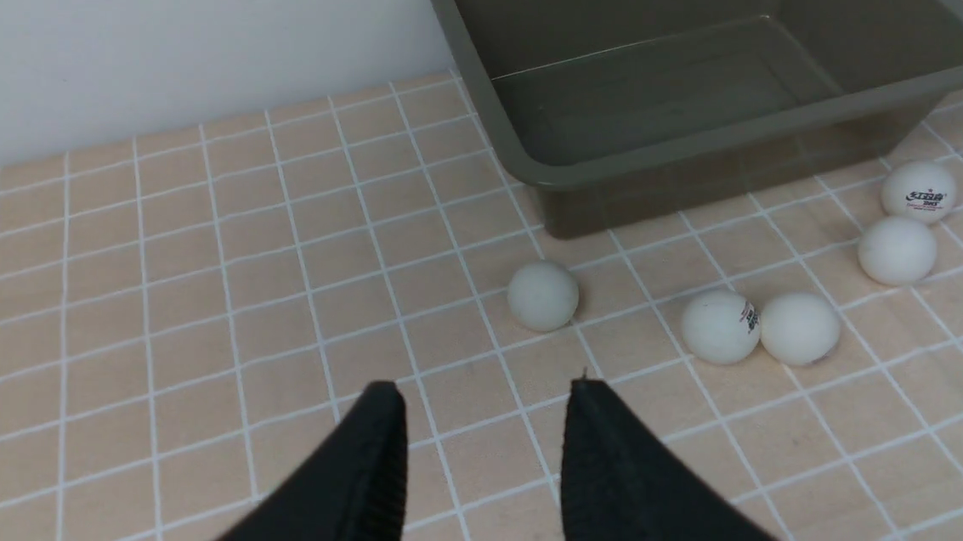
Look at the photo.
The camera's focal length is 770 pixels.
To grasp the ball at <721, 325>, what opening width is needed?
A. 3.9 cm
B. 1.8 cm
A
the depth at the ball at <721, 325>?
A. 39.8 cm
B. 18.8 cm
A
